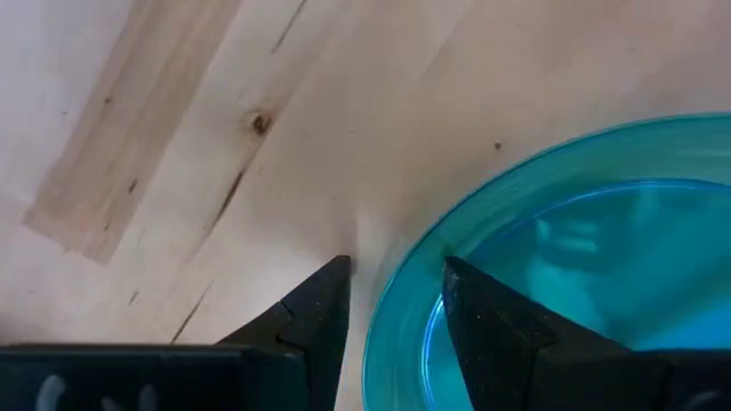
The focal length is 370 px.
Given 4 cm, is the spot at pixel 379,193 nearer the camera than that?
no
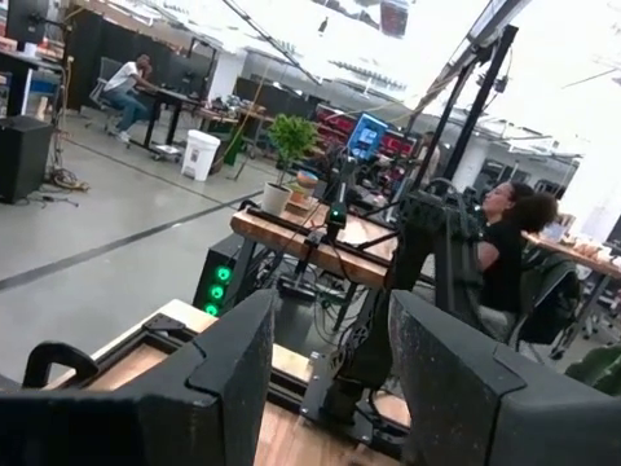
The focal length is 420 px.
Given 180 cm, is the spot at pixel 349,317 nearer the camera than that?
no
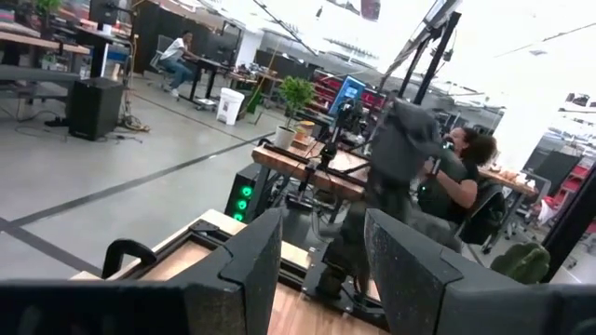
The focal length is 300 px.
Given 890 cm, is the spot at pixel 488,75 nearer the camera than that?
yes
